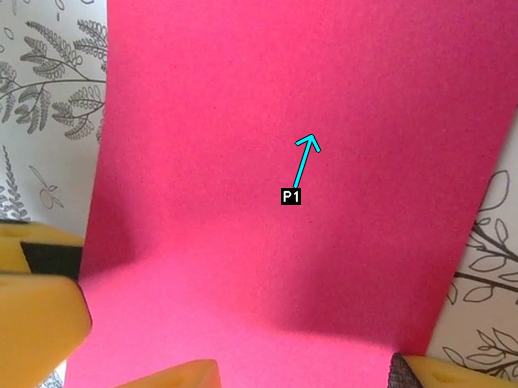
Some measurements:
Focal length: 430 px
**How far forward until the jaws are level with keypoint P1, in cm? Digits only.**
1.4

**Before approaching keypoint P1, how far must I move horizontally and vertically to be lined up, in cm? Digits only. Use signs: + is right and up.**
[0.1, 4.9]

